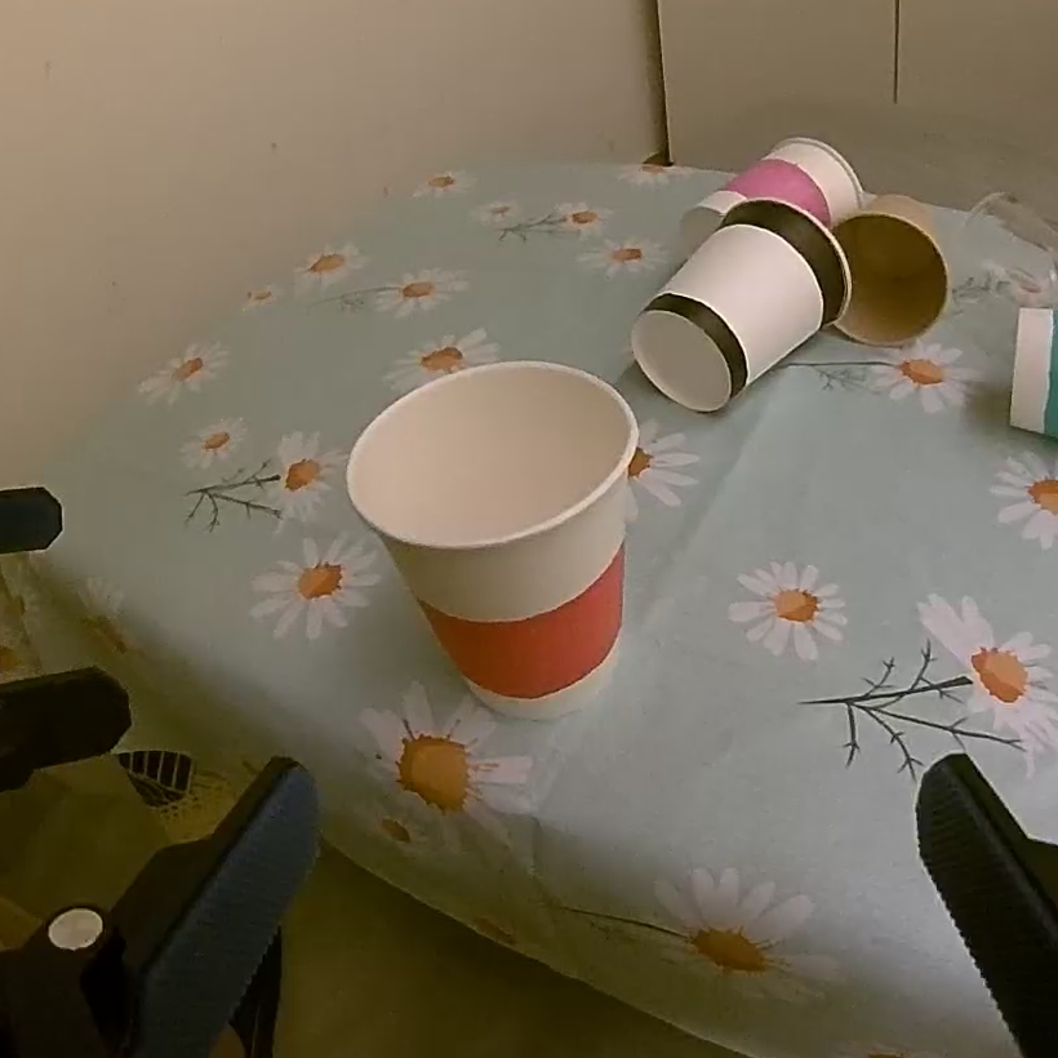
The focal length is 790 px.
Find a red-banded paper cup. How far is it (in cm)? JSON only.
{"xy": [489, 481], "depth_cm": 22.1}
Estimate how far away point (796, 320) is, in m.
0.33
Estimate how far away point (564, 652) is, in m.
0.22
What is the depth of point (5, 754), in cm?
10.4
